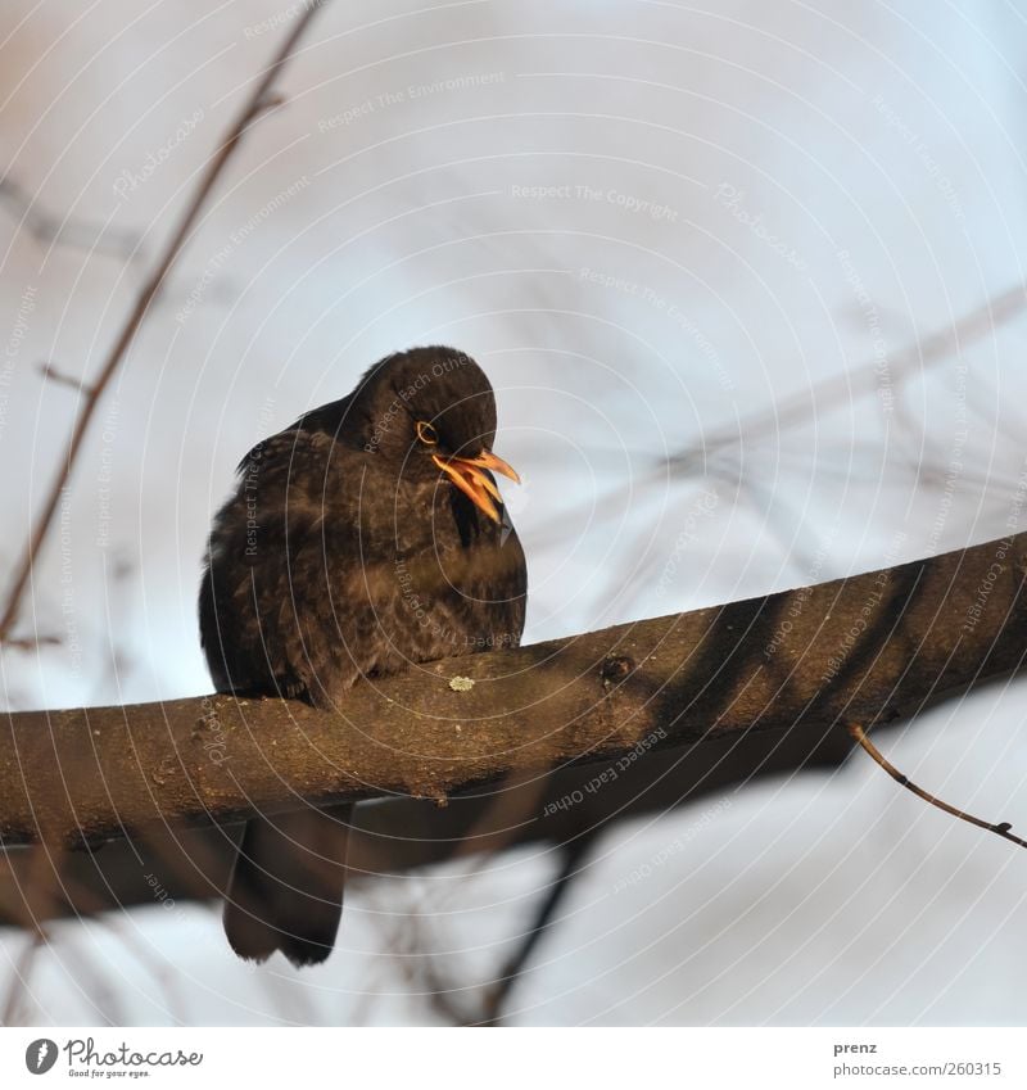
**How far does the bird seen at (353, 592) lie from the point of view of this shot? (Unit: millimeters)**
534 mm

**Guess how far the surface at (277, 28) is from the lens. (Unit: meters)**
0.530 m

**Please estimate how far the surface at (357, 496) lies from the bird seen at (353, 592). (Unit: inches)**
1.3 in

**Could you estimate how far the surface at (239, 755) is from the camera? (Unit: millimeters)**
482 mm

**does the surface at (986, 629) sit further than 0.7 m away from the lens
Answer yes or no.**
No

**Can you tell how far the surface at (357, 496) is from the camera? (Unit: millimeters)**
545 mm

